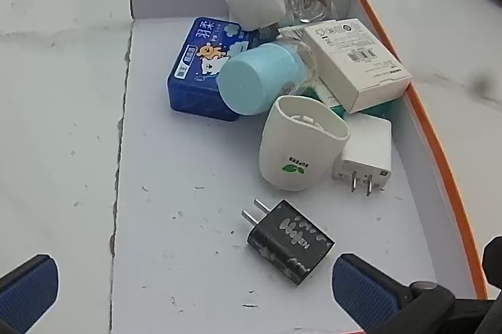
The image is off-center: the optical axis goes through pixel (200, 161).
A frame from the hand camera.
Q: xyz of the blue cylinder relative to the camera, in mm, axes x right, y down, z forward.
A: (38, -54, 271)
Q: What is the position of the white plug adapter expressed in the camera frame? Axes: x right, y down, z forward. Answer in mm.
A: (119, -5, 288)
Q: What is the camera-relative position of the black charger, in mm, with the axes x right, y down, z forward?
A: (56, 47, 259)
Q: Locate the orange-rimmed box lid in 3D relative to the camera. Output x, y, z in mm, where the axes are x right, y down, z forward.
A: (170, 5, 260)
